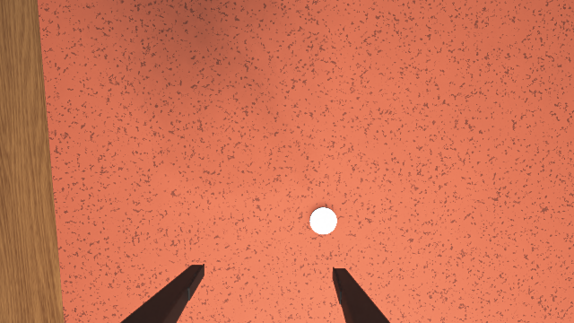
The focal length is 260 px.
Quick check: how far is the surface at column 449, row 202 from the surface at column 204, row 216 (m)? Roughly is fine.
0.21 meters.
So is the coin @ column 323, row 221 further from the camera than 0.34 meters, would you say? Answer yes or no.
No.
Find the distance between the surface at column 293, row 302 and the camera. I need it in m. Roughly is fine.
0.22 meters.
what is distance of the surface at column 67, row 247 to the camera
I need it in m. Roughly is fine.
0.22 meters.
